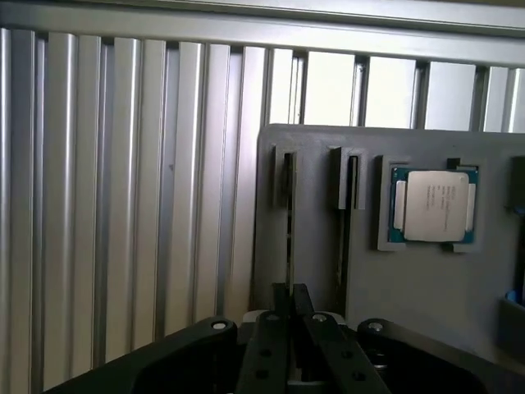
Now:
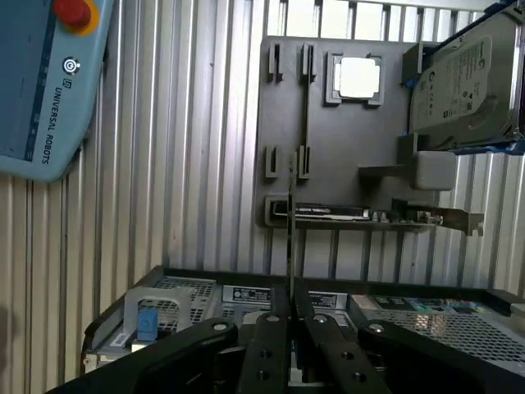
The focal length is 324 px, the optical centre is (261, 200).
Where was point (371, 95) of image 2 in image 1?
[459, 238]
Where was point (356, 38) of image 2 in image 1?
[429, 124]
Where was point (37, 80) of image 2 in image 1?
out of view
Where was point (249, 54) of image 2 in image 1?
[238, 155]
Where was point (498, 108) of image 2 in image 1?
out of view
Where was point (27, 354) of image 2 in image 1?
out of view
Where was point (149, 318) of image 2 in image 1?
out of view
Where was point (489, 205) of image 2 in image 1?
out of view
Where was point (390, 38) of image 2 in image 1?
[488, 124]
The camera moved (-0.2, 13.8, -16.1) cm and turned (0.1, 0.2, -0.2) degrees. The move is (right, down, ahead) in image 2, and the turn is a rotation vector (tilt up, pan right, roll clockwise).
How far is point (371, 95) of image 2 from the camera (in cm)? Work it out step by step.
Match in image 1: (459, 238)
Lens distortion: small
Without the rotation = (459, 238) rotated by (-0.1, -0.2, 0.2) degrees = (457, 239)
Parallax in y = 239 − 95 = 144 px
Pixels from centre = 239 − 200 = 39 px
Depth = (focal length × move down − pixels from centre × move ahead) ÷ parallax = (324 × 13.8 − 39 × (-16.1)) ÷ 144 = (4471.2 − (-627.9)) ÷ 144 = 5099.1 ÷ 144 = 35.4 cm
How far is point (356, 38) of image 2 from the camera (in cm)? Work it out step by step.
Match in image 1: (429, 124)
Lens distortion: small
Without the rotation = (429, 124) rotated by (-0.1, -0.2, 0.2) degrees = (428, 125)
Parallax in y = 125 − 38 = 87 px
Pixels from centre = 125 − 200 = -75 px
Depth = (focal length × move down − pixels from centre × move ahead) ÷ parallax = (324 × 13.8 − (-75) × (-16.1)) ÷ 87 = (4471.2 − 1207.5) ÷ 87 = 3263.7 ÷ 87 = 37.5 cm
